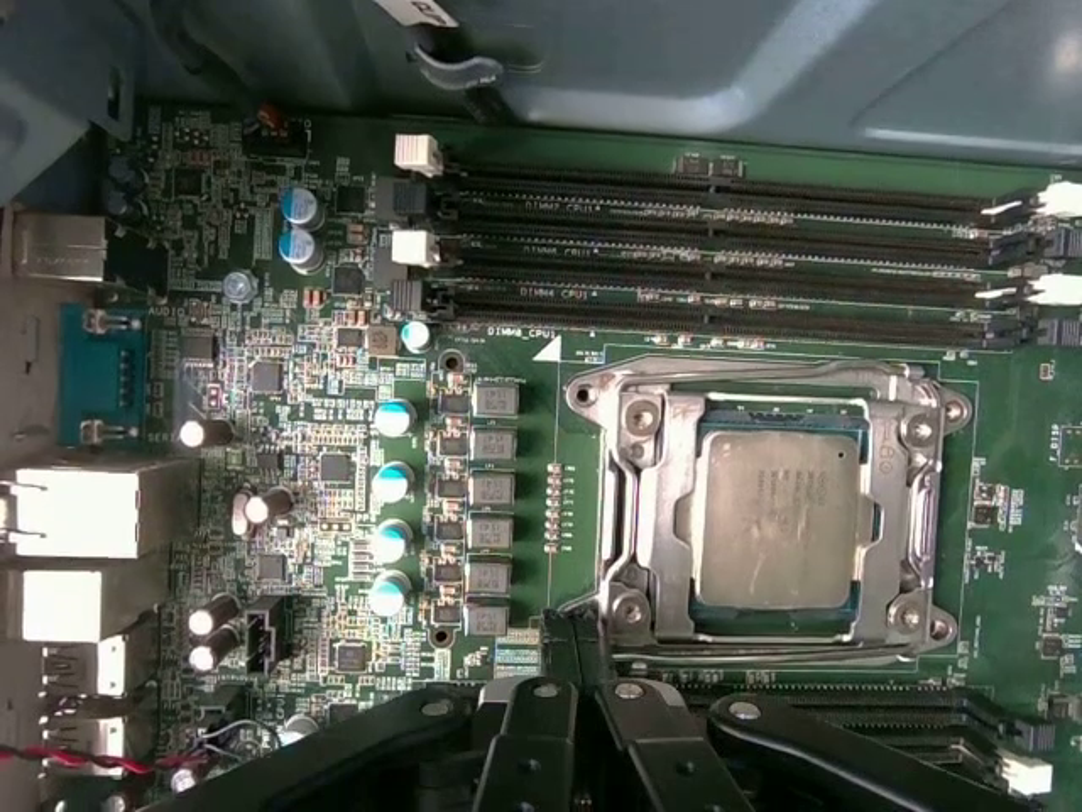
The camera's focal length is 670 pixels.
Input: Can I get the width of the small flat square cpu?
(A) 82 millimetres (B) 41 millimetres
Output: (B)
